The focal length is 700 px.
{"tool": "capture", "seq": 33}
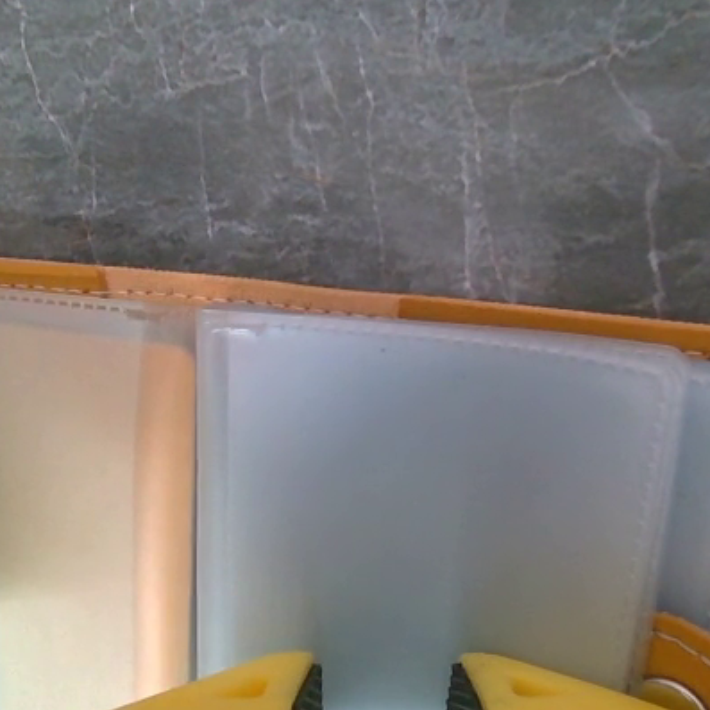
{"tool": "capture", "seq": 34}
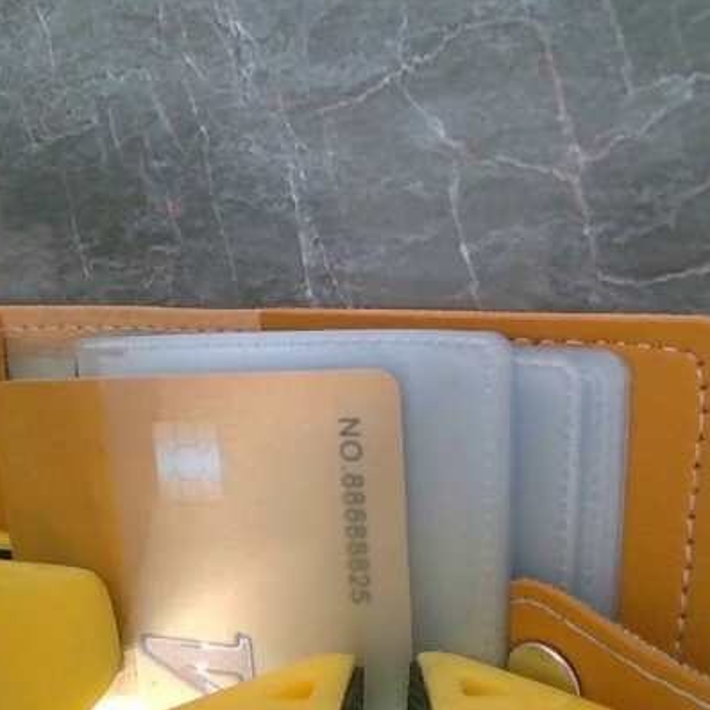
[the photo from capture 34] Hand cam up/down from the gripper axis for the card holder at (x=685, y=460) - up
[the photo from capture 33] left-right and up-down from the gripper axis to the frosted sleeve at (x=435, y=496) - right by 5mm, up by 28mm
